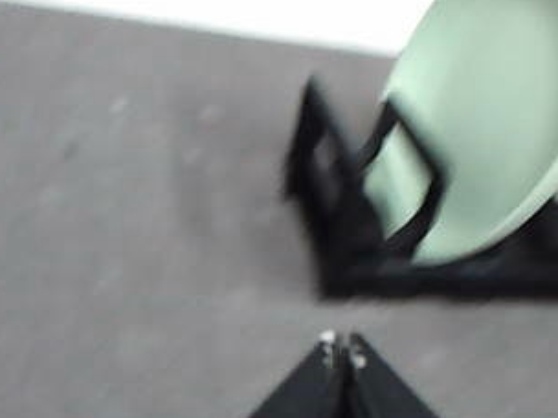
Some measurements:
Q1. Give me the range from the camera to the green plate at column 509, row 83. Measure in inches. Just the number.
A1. 18.6

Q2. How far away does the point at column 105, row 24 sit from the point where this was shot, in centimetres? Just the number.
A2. 73.0

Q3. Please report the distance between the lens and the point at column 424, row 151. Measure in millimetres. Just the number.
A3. 446

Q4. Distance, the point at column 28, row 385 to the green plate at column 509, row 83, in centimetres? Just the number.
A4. 30.2

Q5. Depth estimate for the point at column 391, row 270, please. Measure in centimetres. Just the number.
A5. 43.4

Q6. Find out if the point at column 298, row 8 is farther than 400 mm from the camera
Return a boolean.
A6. true

